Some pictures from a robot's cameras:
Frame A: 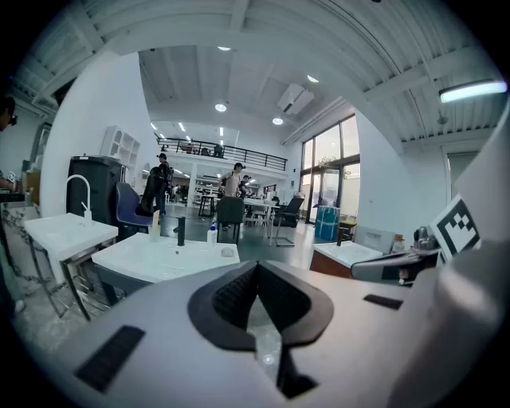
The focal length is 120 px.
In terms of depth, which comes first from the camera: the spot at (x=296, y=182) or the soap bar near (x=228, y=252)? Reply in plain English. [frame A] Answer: Of the spot at (x=296, y=182) and the soap bar near (x=228, y=252), nearest the camera position is the soap bar near (x=228, y=252).
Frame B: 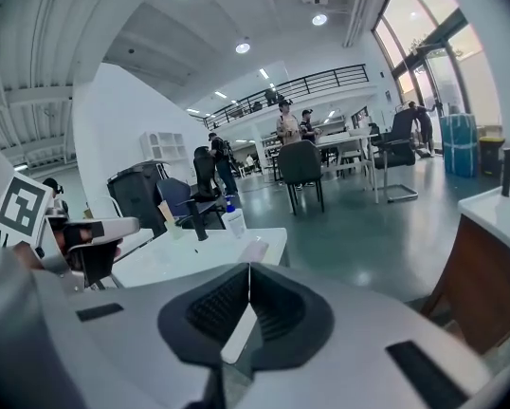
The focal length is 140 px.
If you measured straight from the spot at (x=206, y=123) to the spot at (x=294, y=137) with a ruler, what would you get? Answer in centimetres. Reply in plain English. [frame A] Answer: The spot at (x=206, y=123) and the spot at (x=294, y=137) are 454 centimetres apart.
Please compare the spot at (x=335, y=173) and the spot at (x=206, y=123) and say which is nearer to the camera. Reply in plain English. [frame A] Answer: Weighing the spot at (x=335, y=173) against the spot at (x=206, y=123) for camera distance, the nearer is the spot at (x=335, y=173).
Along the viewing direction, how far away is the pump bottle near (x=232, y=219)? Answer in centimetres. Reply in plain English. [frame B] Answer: The camera is separated from the pump bottle near (x=232, y=219) by 45 centimetres.
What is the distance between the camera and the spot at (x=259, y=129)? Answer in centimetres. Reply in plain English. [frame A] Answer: Relative to the camera, the spot at (x=259, y=129) sits at a depth of 579 centimetres.
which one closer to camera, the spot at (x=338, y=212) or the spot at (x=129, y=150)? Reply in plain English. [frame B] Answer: Of the two, the spot at (x=338, y=212) and the spot at (x=129, y=150), the one nearest the camera is the spot at (x=338, y=212).
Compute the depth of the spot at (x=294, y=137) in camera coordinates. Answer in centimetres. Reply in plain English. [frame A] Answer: Measured from the camera, the spot at (x=294, y=137) is 556 centimetres away.
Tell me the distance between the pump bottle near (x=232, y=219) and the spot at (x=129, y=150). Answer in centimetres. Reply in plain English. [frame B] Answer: Taking depth into account, the pump bottle near (x=232, y=219) and the spot at (x=129, y=150) are 262 centimetres apart.
